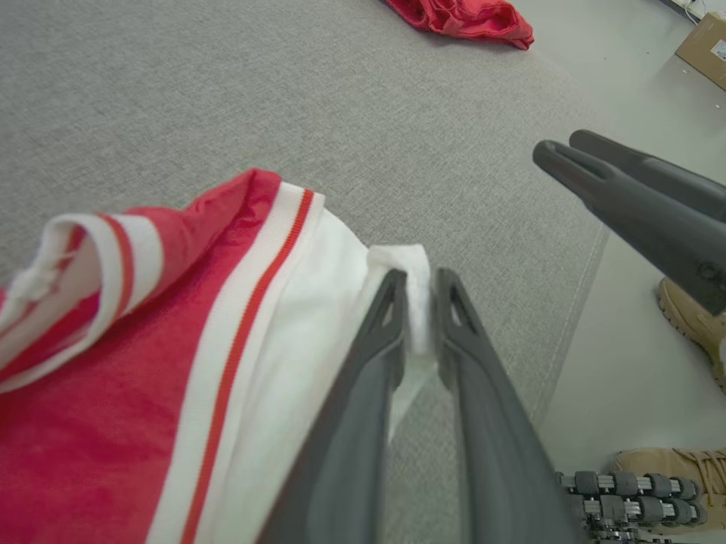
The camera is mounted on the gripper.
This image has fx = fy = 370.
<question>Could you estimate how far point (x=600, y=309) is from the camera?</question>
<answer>The depth is 634 millimeters.</answer>
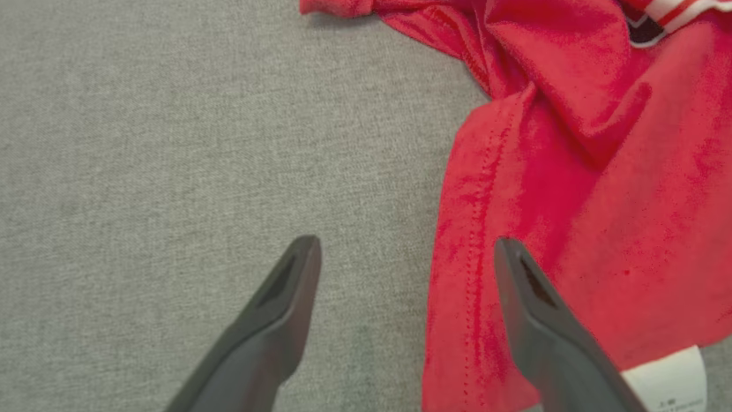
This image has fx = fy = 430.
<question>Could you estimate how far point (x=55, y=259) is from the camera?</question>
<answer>The depth is 170 millimeters.</answer>
